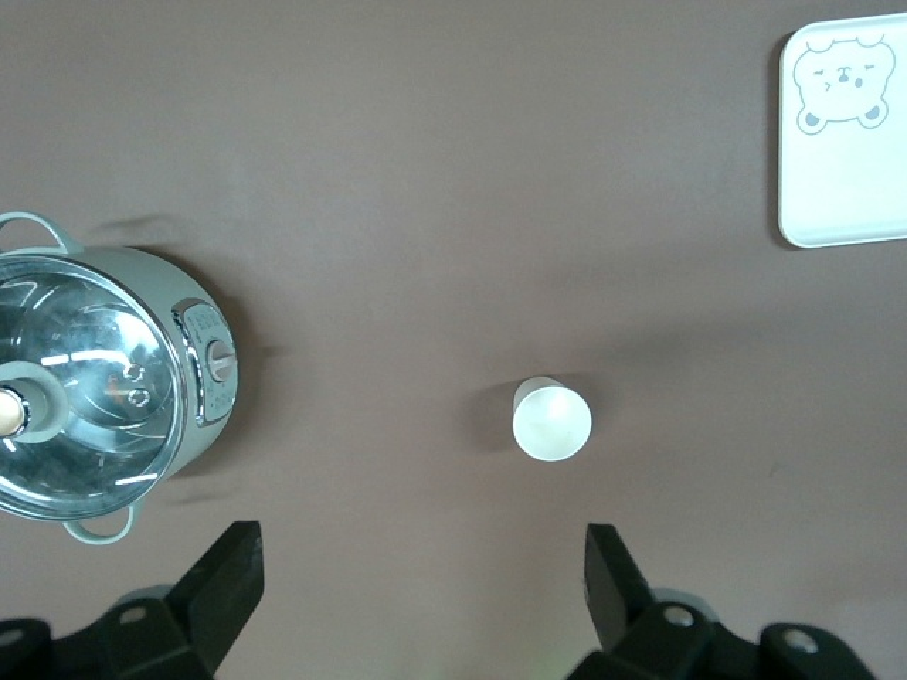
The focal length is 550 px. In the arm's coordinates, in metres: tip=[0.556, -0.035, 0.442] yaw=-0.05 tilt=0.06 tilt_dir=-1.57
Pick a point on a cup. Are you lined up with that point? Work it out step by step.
Cup: at (553, 418)
Where the gripper would land: (447, 341)
Offset right in the picture ≈ 0.101 m
Offset up in the picture ≈ -0.062 m
Picture right, in the arm's axes = (cos(yaw), sin(yaw)) = (cos(-0.05), sin(-0.05)) = (0.999, -0.050)
Picture up, in the arm's axes = (-sin(yaw), cos(yaw)) = (0.050, 0.999)
Move = offset right · picture right + offset up · picture up = 0.101 · (0.999, -0.050) + (-0.062) · (0.050, 0.999) = (0.098, -0.067) m
Goal = tip + move = (0.556, -0.035) + (0.098, -0.067) = (0.654, -0.102) m
Distance to move = √(0.098² + (-0.067)²) = 0.119 m
Lined up (within 0.02 m)? 0.119 ≥ 0.02, so no
